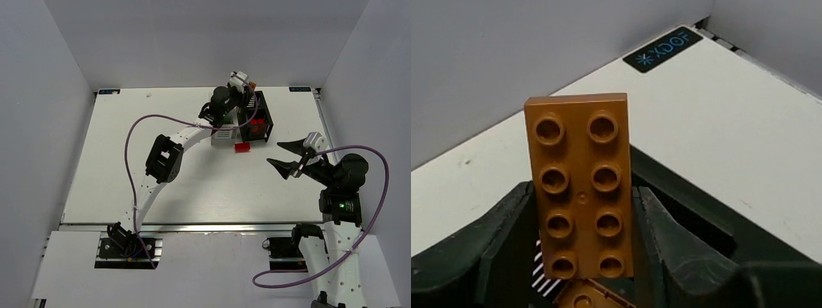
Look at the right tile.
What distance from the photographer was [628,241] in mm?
146

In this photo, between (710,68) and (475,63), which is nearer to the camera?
(475,63)

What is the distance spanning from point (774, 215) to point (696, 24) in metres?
0.31

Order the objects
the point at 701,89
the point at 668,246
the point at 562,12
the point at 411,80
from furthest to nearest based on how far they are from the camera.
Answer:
the point at 701,89 → the point at 562,12 → the point at 411,80 → the point at 668,246

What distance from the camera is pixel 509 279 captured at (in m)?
0.10

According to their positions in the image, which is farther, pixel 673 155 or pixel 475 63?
pixel 673 155

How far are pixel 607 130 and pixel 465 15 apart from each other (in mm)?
230

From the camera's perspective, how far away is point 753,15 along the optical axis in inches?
21.34

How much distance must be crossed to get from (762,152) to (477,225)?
35.5cm

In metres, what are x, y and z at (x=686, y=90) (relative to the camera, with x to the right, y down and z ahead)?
(0.074, -0.067, 0.465)

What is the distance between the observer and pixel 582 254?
14.8 centimetres

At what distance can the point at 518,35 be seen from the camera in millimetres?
364

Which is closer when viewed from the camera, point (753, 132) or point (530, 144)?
point (530, 144)

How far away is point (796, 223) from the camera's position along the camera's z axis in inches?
14.43

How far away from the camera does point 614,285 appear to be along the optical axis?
27.6cm

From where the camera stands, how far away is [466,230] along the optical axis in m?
0.10

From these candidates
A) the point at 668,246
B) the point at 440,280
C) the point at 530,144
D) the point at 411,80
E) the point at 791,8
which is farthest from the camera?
the point at 791,8

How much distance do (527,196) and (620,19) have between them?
359mm

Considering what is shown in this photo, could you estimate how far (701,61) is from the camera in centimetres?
50.1

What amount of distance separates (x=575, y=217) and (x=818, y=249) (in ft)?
0.91

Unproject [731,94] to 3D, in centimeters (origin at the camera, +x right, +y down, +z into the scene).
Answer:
(12.2, -6.3, 46.7)

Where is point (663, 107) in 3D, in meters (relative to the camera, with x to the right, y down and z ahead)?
(0.047, -0.047, 0.445)

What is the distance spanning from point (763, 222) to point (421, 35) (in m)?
0.30
